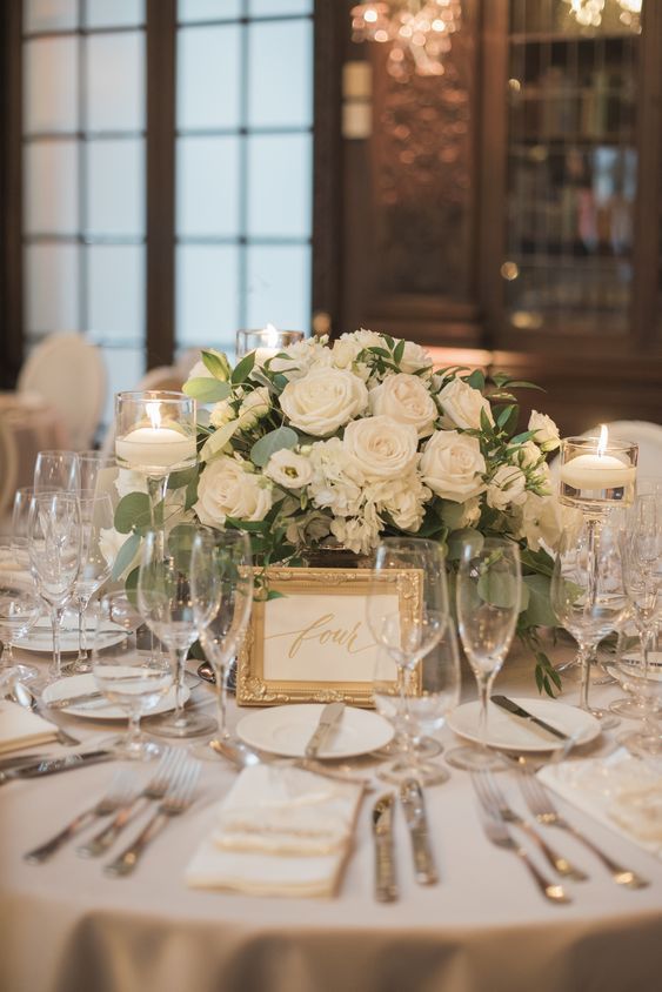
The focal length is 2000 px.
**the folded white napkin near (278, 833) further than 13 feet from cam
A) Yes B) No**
B

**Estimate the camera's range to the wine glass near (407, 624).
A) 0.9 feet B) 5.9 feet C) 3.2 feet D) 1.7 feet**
B

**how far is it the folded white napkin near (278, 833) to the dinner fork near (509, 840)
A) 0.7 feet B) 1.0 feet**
A

